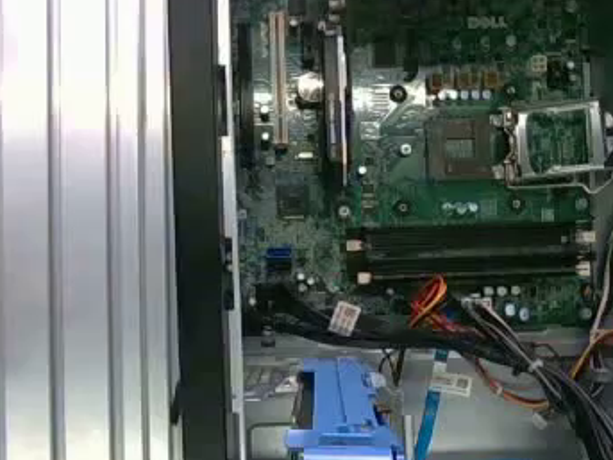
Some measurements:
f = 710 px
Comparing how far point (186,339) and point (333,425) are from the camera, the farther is point (186,339).
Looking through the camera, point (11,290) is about 47.7 cm away.
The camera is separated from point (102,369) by 47.3 cm.
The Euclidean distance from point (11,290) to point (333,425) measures 38.3 cm.
